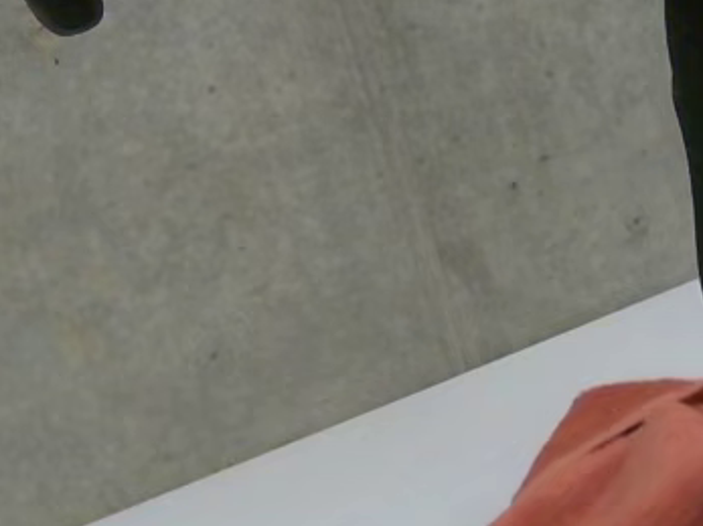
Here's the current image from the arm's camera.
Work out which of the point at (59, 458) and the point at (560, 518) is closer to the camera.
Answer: The point at (560, 518) is closer.
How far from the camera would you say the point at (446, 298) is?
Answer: 741 mm.
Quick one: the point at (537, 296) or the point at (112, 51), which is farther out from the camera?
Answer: The farther one is the point at (537, 296).
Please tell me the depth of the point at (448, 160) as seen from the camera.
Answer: 720 mm, roughly.
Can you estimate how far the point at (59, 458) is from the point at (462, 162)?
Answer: I'd say 435 mm.
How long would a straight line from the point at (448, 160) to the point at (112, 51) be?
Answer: roughly 303 mm
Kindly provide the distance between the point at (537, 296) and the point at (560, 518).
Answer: My estimate is 384 mm.
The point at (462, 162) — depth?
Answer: Maybe 723 mm.
